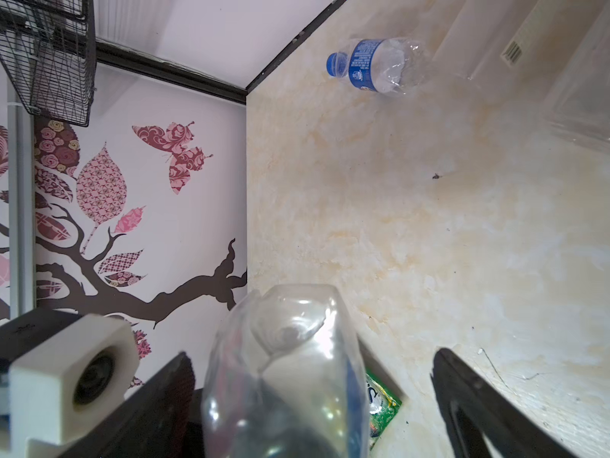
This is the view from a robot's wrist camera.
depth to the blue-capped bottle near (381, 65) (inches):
11
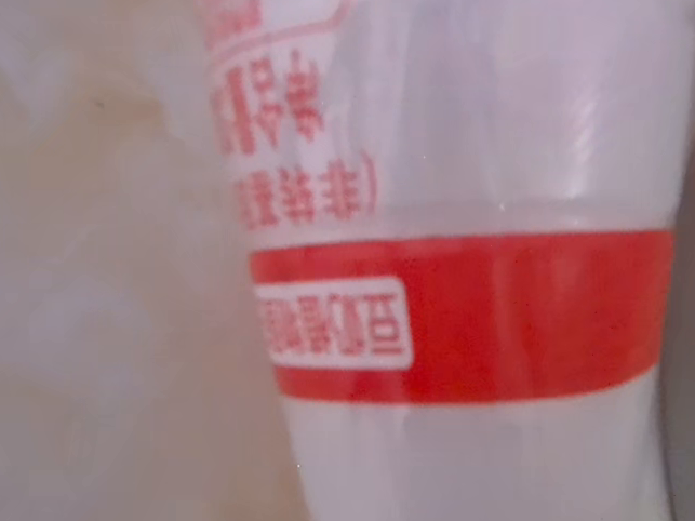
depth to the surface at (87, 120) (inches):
4
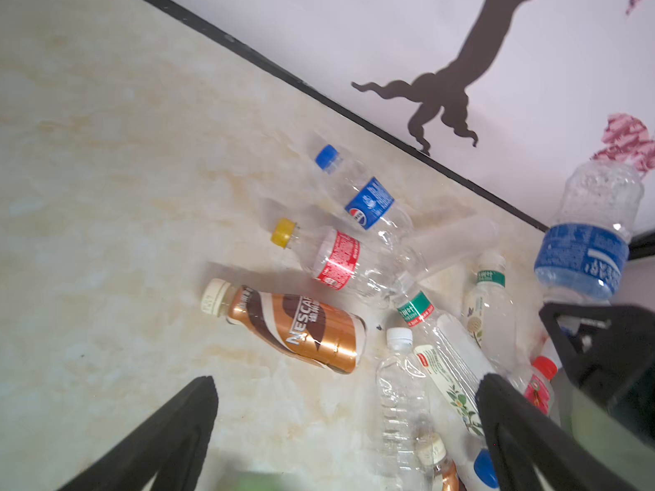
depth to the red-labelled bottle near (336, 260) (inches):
12
